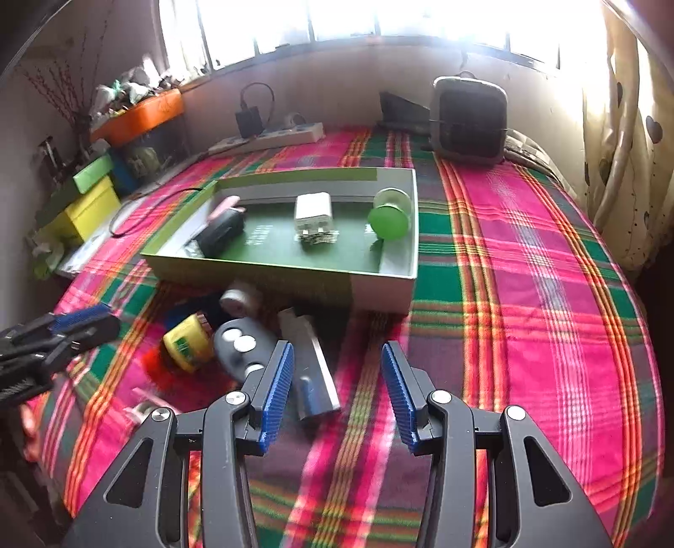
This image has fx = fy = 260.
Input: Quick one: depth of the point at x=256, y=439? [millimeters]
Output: 64 mm
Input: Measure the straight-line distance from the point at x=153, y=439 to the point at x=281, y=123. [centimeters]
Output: 63.6 cm
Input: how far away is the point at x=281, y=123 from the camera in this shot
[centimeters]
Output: 52.0 cm
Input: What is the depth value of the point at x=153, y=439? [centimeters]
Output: 5.1 cm
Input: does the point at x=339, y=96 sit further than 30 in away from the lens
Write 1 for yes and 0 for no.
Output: 0
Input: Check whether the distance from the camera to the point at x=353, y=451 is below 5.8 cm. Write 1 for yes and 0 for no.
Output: 0
